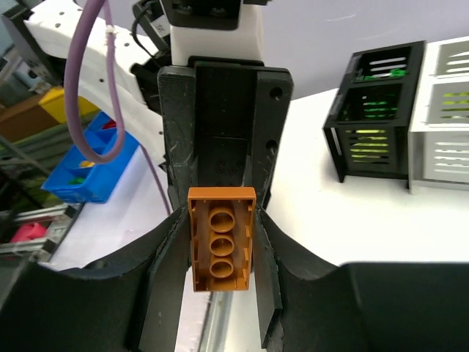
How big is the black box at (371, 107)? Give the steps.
Real size ≈ 21.0 cm
Edge pixels: (362, 176), (379, 48)
Size in the image = √((379 − 362)² + (176 − 48)²) = 129 px
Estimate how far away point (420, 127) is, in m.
0.337
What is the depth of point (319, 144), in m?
0.575
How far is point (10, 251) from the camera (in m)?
0.782
